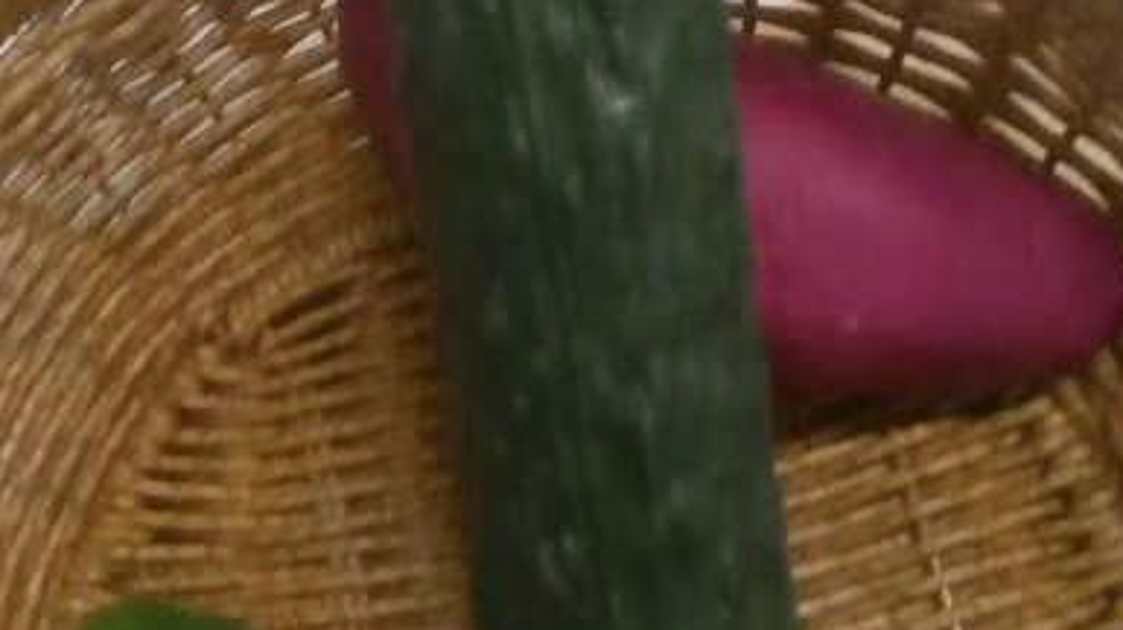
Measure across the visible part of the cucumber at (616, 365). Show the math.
True span ≈ 3.3 cm
Edges: (459, 383), (760, 350)
Span in pixels = √((760 - 459)² + (383 - 350)²) = 303 px
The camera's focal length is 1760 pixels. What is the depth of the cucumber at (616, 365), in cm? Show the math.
Depth = focal length · true span / span in pixels = 1760 · 3.3 / 303 = 19.2 cm
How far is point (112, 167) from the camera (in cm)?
27.5
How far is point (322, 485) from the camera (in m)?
0.281
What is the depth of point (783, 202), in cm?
22.6
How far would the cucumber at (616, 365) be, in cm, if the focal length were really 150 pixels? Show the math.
Depth = focal length · true span / span in pixels = 150 · 3.3 / 303 = 1.6 cm
